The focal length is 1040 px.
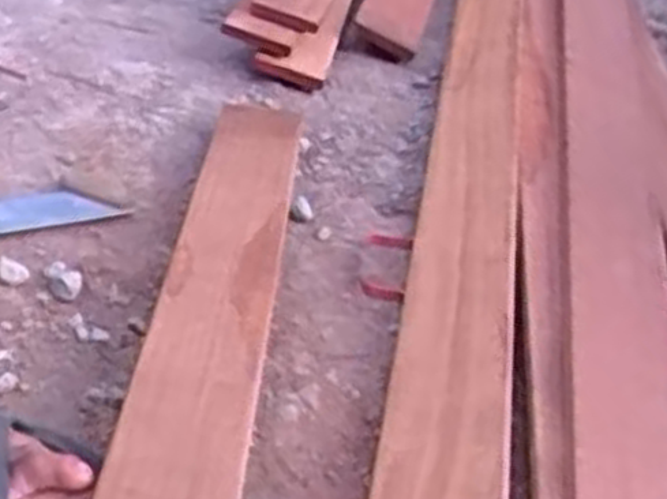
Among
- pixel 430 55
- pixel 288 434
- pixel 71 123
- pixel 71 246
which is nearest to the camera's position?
pixel 288 434

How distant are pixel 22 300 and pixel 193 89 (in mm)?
304

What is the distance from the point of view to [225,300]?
1.986 ft

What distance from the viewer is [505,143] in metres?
0.828

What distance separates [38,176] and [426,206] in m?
0.279

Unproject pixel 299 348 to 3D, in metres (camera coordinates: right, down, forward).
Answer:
(-0.021, 0.059, 0.639)

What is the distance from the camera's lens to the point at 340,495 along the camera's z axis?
1.819 feet

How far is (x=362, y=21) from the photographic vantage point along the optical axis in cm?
98.0

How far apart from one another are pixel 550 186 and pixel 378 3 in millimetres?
309

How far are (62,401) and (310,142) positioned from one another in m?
0.341

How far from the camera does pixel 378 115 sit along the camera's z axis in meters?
0.901

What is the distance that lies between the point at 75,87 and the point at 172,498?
0.470 metres

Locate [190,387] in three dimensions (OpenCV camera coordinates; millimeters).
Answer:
(-73, 70, 532)

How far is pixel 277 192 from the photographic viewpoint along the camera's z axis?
0.723 metres

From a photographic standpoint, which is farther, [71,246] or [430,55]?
[430,55]

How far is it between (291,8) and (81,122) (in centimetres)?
23.9

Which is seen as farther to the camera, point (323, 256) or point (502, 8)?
point (502, 8)

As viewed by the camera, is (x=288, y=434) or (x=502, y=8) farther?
(x=502, y=8)

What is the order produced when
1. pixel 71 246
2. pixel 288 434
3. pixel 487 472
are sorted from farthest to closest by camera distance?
pixel 71 246, pixel 288 434, pixel 487 472

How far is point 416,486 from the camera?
533mm

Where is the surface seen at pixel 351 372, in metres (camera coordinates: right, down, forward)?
(0.009, 0.072, 0.628)

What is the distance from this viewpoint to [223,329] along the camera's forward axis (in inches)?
22.92

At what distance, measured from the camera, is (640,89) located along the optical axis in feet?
3.113
